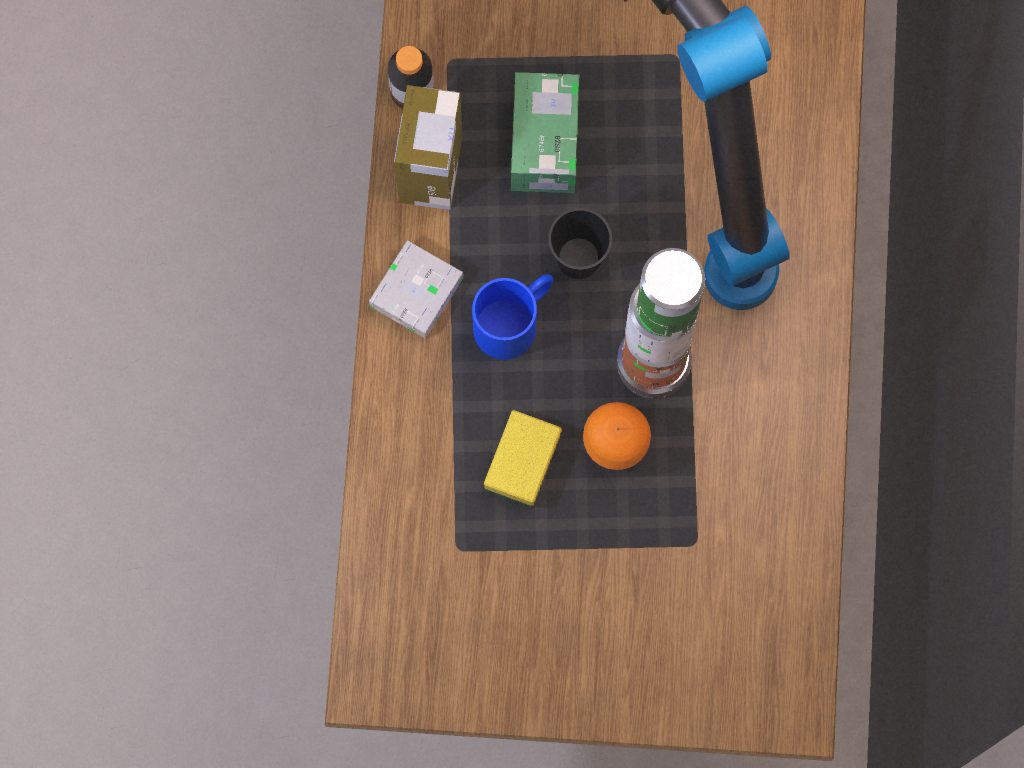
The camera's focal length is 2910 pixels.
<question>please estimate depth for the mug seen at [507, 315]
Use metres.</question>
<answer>3.37 meters</answer>
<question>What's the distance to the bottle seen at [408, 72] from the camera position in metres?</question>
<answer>3.34 meters</answer>
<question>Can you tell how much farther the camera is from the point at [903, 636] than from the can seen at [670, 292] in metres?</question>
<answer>0.60 meters</answer>
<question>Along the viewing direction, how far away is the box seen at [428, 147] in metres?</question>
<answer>3.26 meters</answer>
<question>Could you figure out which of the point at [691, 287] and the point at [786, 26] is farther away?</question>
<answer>The point at [786, 26]</answer>
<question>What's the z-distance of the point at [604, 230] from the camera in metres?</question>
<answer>3.33 meters</answer>
